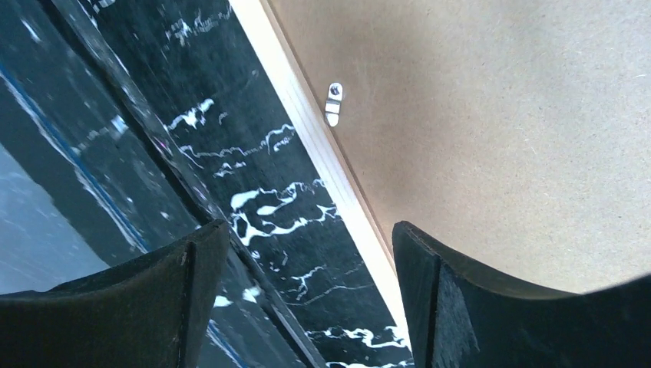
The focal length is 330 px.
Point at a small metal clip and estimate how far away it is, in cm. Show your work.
Location: (335, 92)
Edge pixels: (329, 124), (336, 82)
Span in the image = √((336 − 329)² + (124 − 82)²) = 43 px
True span ≈ 2.2 cm
Depth = focal length × true span / span in the image = 330 × 2.2 / 43 = 16.9 cm
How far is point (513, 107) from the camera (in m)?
0.164
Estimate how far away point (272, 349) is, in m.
0.304
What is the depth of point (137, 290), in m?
0.075
